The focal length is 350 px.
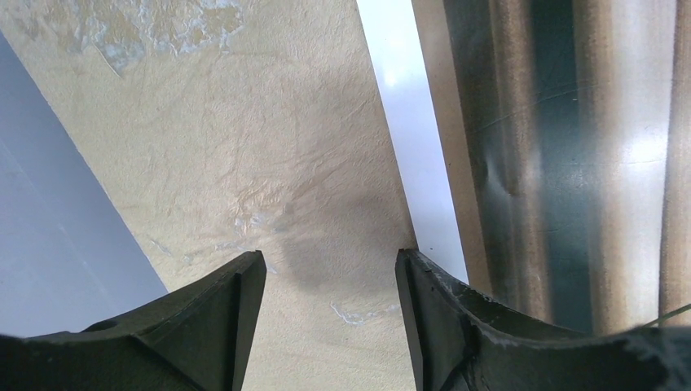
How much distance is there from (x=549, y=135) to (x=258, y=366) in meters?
0.199

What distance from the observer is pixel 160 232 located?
189 mm

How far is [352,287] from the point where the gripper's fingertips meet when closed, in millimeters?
27

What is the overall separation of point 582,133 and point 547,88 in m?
0.019

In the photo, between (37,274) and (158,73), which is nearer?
(158,73)

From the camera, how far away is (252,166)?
15.5 cm

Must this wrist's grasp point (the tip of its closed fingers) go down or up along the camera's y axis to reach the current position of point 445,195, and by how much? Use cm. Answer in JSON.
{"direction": "up", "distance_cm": 2.6}

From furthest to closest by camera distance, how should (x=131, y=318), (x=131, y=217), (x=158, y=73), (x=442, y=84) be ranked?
(x=131, y=217) → (x=158, y=73) → (x=442, y=84) → (x=131, y=318)

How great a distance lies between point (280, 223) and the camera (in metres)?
0.163

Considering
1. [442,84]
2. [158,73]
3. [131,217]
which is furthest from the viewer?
[131,217]

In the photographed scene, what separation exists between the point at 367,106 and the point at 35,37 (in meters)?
0.159

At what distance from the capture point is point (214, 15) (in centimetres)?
13.2

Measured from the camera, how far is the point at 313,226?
0.158m

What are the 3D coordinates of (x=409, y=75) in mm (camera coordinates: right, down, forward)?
(20, -43, 121)

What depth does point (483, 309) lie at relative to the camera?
0.082 m

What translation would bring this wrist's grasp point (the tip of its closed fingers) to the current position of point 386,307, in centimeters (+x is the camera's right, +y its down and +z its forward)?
(2.5, 2.6, 1.7)

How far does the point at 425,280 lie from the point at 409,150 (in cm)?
4.9

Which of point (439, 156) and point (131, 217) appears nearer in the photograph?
point (439, 156)

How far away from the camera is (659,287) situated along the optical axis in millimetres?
125

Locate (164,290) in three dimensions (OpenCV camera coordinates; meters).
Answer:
(-0.114, 0.056, 0.212)

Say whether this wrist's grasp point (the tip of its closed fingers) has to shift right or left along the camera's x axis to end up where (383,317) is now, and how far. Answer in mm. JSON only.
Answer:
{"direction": "right", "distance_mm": 23}

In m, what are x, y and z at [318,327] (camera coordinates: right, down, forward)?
(-0.017, 0.068, 0.184)

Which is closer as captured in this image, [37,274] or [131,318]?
[131,318]

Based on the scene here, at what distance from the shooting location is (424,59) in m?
0.117

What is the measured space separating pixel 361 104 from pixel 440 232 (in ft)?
0.195

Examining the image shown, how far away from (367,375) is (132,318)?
14.2 cm

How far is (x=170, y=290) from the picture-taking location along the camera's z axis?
20.6 cm
